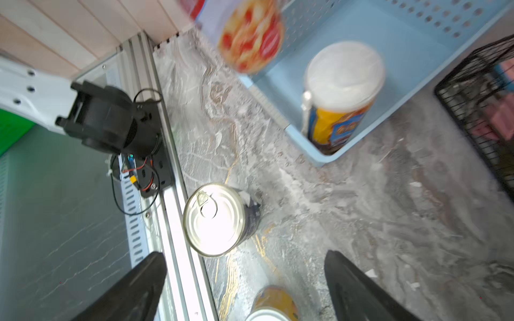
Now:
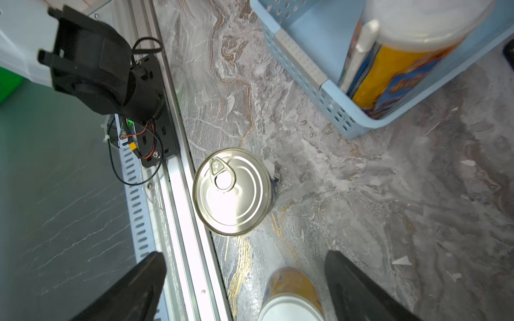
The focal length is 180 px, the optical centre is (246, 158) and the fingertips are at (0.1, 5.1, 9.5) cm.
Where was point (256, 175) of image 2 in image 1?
[234, 205]
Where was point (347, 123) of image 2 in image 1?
[309, 157]
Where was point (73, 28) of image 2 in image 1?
[87, 96]
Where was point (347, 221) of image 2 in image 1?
[320, 239]
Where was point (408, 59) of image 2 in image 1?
[337, 116]
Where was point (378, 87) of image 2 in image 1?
[327, 130]
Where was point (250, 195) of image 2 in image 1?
[230, 222]
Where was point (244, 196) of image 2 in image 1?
[225, 222]
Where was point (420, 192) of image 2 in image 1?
[379, 211]
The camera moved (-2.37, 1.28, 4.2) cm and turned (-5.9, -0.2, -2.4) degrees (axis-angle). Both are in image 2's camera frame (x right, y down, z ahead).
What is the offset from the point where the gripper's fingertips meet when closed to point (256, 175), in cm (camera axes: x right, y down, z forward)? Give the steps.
Same point in image 1: (234, 205)
Lens distortion: small
Corrected for the turn = (234, 205) rotated by (5.9, 0.2, 2.4) degrees = (233, 185)
Parallax in x = 233 − 256 = -23 px
Pixels from centre = 233 − 246 = -13 px
Depth = (focal length × move right − pixels from centre × move ahead) / parallax = (180 × (-2.37) − (-13) × 4.2) / (-23) = (-426.6 − (-54.6)) / (-23) = -372 / (-23) = 16.2 cm
Right of the camera = (x − centre x) × depth / focal length = (256 − 246) × 16.2 / 180 = 0.9 cm
Down from the camera = (y − centre y) × depth / focal length = (175 − 158) × 16.2 / 180 = 1.5 cm
Offset = (right, down, depth) − fingertips = (0.9, 1.5, 16.2) − (0.1, 5.1, 9.5) = (0.8, -3.6, 6.7) cm
If I closed now, would that point be between the fingertips? no
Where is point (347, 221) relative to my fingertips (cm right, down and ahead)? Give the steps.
Same point in image 1: (320, 239)
Lens distortion: small
Corrected for the turn = (320, 239) rotated by (5.9, 0.2, 2.4) degrees = (315, 221)
Parallax in x = 315 − 347 = -32 px
Pixels from centre = 315 − 246 = 69 px
Depth = (focal length × move right − pixels from centre × move ahead) / parallax = (180 × (-2.37) − 69 × 4.2) / (-32) = (-426.6 − 289.8) / (-32) = -716.4 / (-32) = 22.4 cm
Right of the camera ≈ 12.6 cm
Down from the camera ≈ 7.3 cm
Offset = (right, down, depth) − fingertips = (12.6, 7.3, 22.4) − (0.1, 5.1, 9.5) = (12.5, 2.2, 12.9) cm
If I closed now, would that point be between the fingertips? no
